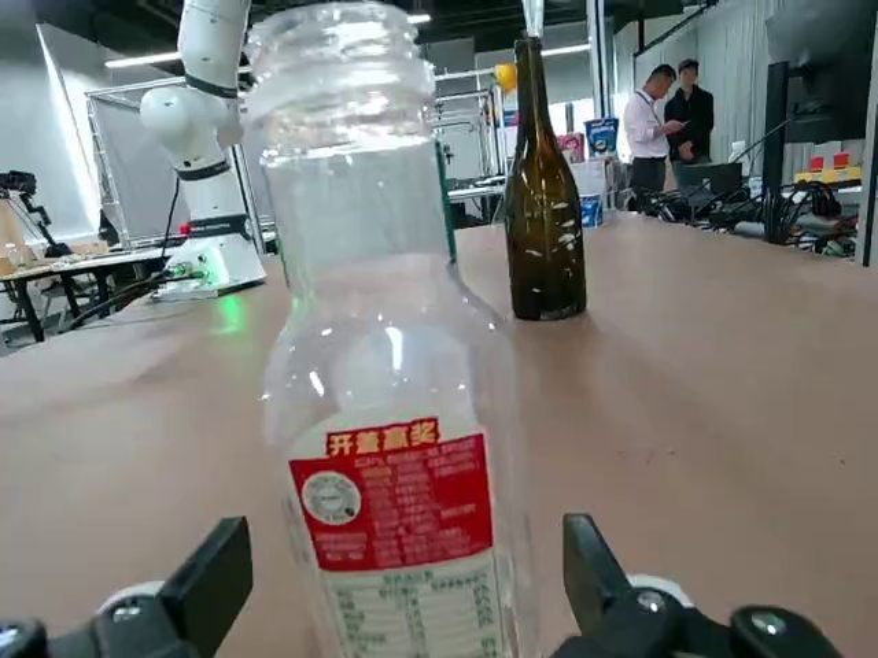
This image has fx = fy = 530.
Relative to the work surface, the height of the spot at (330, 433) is 121 millimeters.
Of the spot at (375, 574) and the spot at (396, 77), the spot at (375, 574) is lower.
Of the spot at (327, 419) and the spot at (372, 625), the spot at (327, 419) is higher.
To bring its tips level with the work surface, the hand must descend 74 millimeters.
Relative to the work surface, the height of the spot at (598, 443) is 0 millimeters.
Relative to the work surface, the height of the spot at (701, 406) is 0 millimeters.
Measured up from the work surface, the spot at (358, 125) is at 180 millimeters.
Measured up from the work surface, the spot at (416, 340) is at 136 millimeters.
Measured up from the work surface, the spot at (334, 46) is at 195 millimeters.
